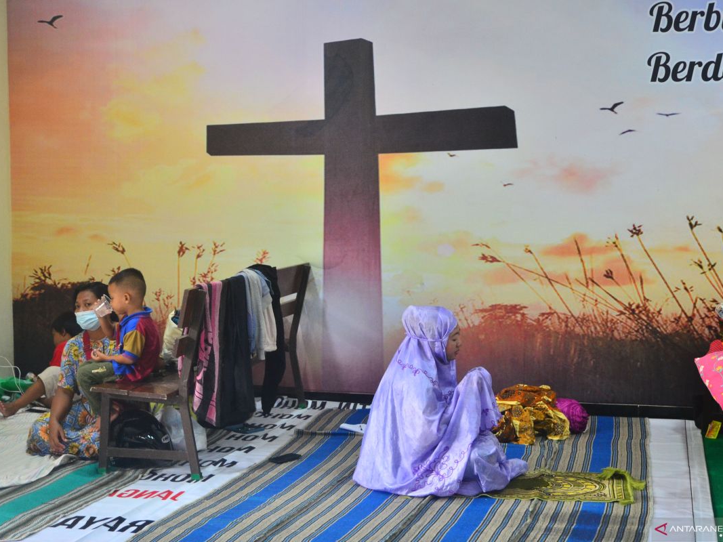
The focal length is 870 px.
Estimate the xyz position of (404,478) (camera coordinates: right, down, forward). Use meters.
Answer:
(0.18, 0.87, 3.66)

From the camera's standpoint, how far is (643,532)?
3.19 metres

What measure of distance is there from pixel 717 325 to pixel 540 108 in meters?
1.54

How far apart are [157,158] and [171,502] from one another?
2.59 m

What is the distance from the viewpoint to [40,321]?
5835mm

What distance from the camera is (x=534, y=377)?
5029mm

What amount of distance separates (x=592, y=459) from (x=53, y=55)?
4.15 metres

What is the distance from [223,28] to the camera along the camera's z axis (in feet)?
17.6

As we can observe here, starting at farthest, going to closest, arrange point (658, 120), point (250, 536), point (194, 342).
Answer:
point (658, 120), point (194, 342), point (250, 536)

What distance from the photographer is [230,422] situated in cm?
423

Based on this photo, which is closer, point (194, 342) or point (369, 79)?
point (194, 342)

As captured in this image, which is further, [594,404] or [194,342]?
[594,404]

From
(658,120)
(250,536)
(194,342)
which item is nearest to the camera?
(250,536)

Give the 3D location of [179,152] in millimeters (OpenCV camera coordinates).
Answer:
(-1144, -746, 5495)

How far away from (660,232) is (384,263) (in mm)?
1582

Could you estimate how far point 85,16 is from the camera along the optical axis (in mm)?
5601

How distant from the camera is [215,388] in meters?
4.02

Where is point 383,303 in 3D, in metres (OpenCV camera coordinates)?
(0.13, 0.19, 5.24)

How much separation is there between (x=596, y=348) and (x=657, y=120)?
4.29 ft

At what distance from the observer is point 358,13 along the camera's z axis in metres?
5.14

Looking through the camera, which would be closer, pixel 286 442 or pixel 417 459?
pixel 417 459

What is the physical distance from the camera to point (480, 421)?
3624mm

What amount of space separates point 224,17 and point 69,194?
60.6 inches
